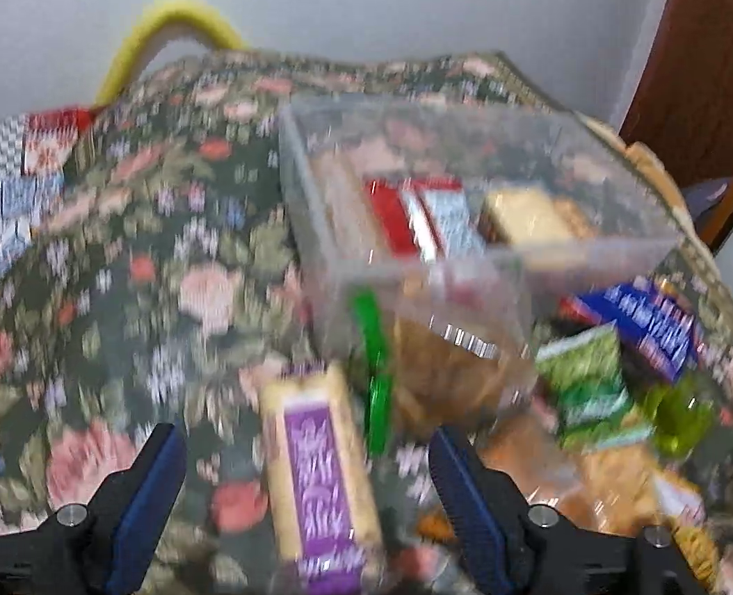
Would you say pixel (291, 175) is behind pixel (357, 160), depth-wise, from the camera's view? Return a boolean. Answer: False
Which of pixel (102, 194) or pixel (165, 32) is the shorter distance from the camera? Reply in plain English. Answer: Pixel (102, 194), I think.
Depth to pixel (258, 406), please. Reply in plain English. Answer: Roughly 218 mm from the viewpoint.
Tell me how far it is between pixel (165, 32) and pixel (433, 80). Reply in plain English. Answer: Close to 969 mm.
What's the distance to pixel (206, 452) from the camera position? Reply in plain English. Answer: Close to 196 mm.
